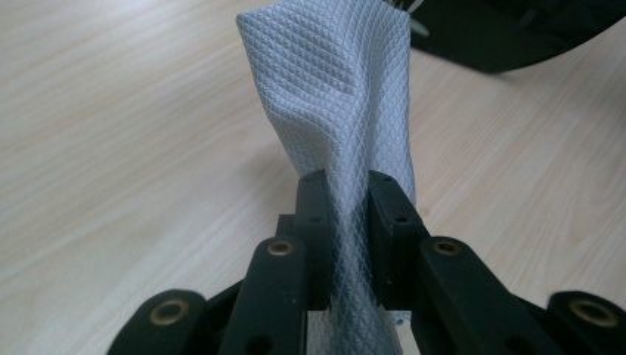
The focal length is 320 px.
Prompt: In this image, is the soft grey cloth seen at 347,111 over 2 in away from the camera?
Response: Yes

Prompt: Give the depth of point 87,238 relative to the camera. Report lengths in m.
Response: 0.154 m

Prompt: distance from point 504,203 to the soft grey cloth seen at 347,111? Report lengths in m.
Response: 0.158 m

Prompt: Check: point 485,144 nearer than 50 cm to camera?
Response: Yes

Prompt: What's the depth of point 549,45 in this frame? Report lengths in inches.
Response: 8.5 in

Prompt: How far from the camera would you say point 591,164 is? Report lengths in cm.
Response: 22.8 cm

